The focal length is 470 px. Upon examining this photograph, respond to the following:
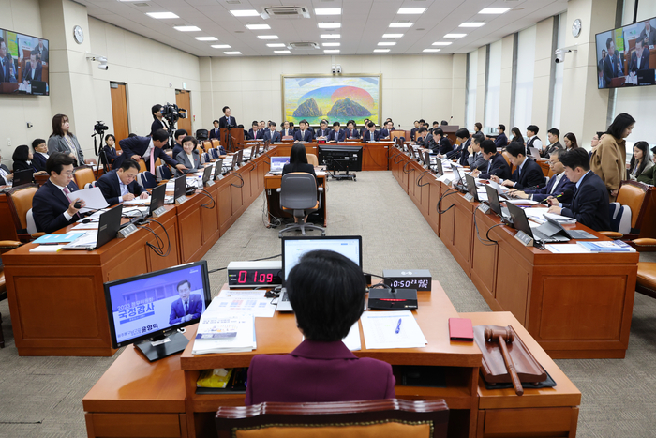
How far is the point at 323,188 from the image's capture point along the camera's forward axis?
20.3 ft

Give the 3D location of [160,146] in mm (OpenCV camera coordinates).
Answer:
(-2125, -917, 5934)

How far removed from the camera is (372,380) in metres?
1.19

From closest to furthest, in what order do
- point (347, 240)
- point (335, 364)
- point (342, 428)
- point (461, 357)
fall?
point (342, 428) < point (335, 364) < point (461, 357) < point (347, 240)

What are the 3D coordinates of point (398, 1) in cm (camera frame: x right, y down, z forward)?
(123, -376, 809)

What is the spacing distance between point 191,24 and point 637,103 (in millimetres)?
8616

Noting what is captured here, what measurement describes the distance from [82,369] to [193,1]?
22.4 ft

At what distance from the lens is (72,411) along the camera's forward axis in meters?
2.50

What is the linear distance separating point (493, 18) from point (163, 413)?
10.2 metres

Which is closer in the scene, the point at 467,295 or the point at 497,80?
the point at 467,295

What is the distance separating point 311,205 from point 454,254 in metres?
1.73

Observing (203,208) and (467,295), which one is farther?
(203,208)

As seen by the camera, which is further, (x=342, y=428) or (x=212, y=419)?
(x=212, y=419)

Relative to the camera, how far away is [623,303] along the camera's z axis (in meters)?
2.85

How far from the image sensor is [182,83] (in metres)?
14.4

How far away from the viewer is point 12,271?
289cm

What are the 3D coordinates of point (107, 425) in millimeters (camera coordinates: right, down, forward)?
(-805, 752, 1704)

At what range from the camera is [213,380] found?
174 centimetres

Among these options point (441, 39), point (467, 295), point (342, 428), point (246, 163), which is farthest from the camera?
point (441, 39)

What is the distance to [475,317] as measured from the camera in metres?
2.20

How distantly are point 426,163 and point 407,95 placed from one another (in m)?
10.3

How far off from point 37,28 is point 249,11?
3.57 metres

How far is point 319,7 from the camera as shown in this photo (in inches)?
340
